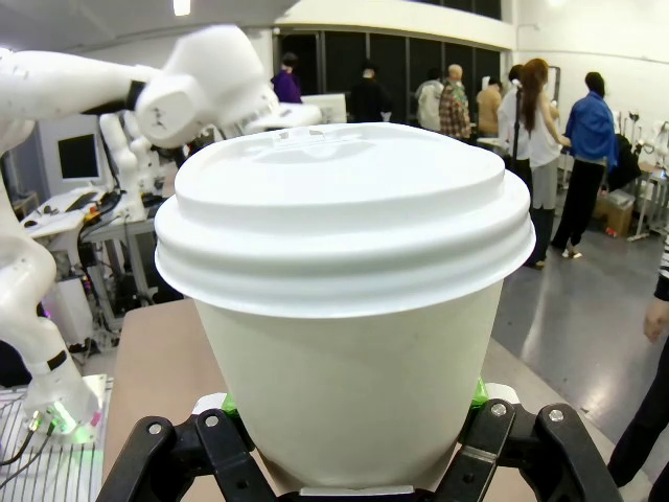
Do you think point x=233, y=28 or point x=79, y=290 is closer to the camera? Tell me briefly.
Point x=233, y=28, it seems.
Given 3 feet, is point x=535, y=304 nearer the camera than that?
No
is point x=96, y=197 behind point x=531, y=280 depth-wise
No
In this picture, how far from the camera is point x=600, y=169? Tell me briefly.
Depth: 8.5 feet.
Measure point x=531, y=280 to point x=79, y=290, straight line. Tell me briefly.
Roughly 10.6 feet.
